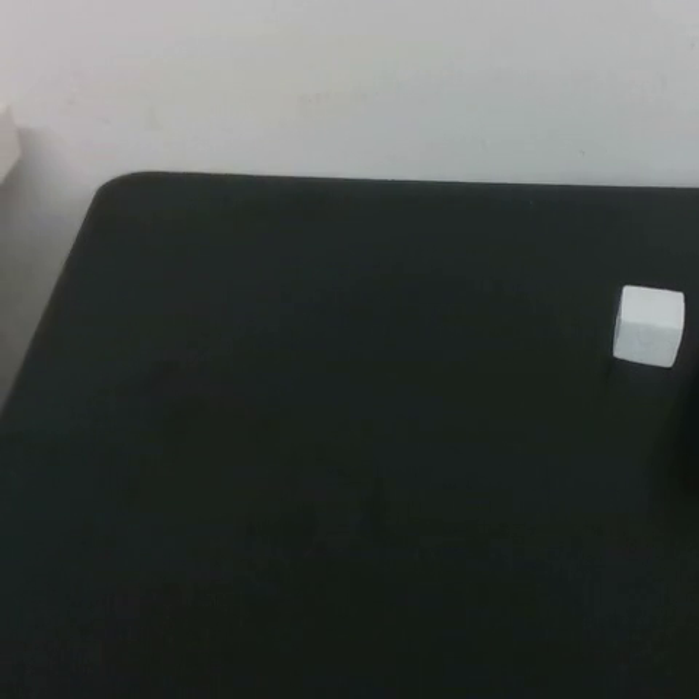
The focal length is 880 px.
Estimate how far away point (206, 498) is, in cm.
39.2
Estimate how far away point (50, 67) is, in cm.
57.4
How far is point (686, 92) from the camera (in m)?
0.626
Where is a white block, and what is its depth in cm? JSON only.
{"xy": [651, 313], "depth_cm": 48.7}
